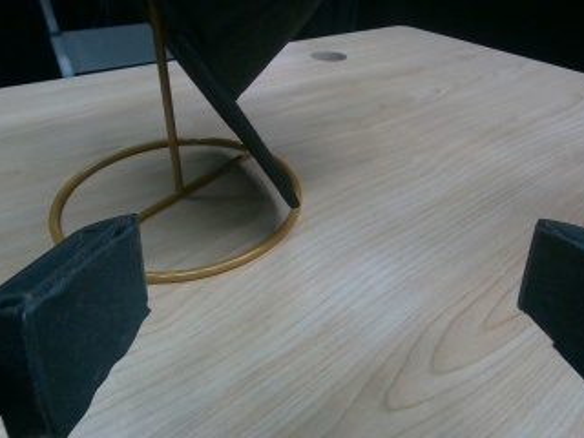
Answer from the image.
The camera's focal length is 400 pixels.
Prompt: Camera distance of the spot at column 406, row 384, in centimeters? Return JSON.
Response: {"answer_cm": 16.3}

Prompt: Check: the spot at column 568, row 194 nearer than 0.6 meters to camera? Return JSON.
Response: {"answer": true}

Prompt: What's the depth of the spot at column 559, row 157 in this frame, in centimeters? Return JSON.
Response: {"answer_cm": 32.6}

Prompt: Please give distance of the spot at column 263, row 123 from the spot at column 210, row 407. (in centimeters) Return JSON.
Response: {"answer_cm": 26.6}

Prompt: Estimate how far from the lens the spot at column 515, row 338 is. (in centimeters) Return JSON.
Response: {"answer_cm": 18.2}

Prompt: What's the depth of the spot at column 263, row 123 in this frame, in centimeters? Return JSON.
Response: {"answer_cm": 36.5}

